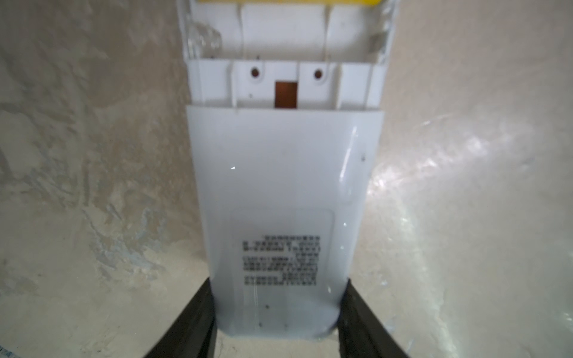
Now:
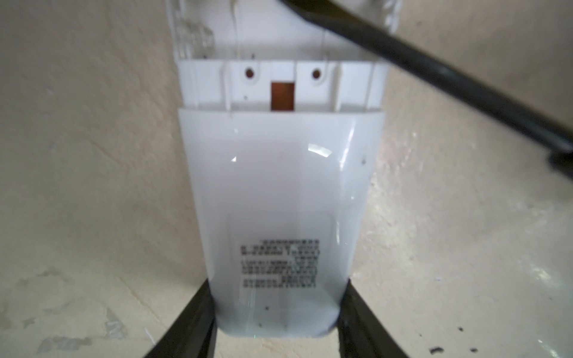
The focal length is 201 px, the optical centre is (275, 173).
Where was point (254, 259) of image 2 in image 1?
moved
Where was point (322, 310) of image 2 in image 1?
moved
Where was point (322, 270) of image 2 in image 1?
moved
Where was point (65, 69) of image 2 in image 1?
out of view
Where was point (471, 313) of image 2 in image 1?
out of view
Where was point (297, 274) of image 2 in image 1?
moved
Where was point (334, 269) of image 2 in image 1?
moved
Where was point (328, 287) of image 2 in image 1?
moved
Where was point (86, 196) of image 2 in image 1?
[509, 214]
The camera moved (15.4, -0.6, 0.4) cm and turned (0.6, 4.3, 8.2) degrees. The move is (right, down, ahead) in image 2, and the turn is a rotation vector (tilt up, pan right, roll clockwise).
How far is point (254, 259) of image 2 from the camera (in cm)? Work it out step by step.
In image 1: it moved, so can't triangulate
Estimated depth: about 6.6 cm
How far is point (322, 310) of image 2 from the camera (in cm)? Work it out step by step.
In image 1: it moved, so can't triangulate
Estimated depth: about 7.6 cm
